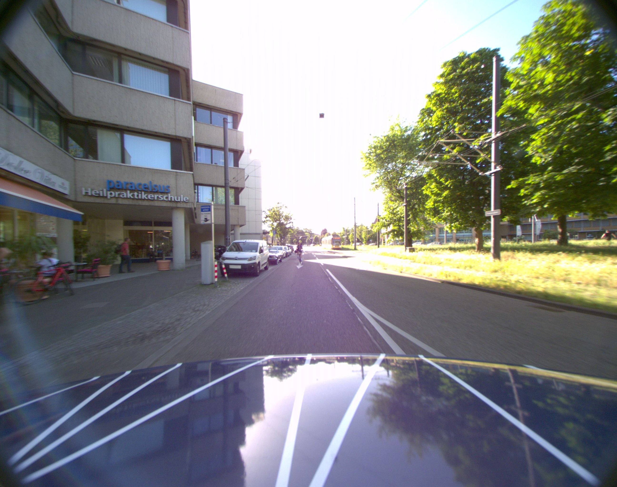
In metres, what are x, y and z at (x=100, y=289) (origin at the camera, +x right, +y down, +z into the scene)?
(-7.53, 1.56, 7.81)

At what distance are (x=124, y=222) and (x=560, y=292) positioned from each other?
81.7 ft

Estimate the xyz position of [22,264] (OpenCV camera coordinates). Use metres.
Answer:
(-7.48, 0.47, 5.64)

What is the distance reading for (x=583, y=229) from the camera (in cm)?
5742

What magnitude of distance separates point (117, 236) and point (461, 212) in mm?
26238

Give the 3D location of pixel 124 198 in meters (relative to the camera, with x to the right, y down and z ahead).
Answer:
(-9.15, -2.34, 10.69)

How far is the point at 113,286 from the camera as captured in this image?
27.0 ft

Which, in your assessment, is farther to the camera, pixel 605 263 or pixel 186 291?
pixel 605 263

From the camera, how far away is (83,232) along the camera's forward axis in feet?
43.9

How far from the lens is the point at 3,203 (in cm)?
501

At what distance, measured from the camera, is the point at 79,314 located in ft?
17.1

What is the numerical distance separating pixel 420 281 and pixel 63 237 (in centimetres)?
1640

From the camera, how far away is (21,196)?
249 inches

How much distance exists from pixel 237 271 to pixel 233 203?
49.5ft

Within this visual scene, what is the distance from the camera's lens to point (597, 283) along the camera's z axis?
7173mm

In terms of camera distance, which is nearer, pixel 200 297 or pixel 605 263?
pixel 200 297

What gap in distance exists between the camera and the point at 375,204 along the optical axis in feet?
104

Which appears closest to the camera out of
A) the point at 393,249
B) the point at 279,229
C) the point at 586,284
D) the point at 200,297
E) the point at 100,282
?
the point at 200,297

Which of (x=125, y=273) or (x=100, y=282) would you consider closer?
(x=100, y=282)

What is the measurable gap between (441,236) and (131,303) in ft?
295

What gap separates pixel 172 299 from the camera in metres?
6.58

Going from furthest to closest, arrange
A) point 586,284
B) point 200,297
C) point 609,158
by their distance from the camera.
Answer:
1. point 609,158
2. point 586,284
3. point 200,297

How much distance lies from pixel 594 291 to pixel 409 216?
18404 millimetres
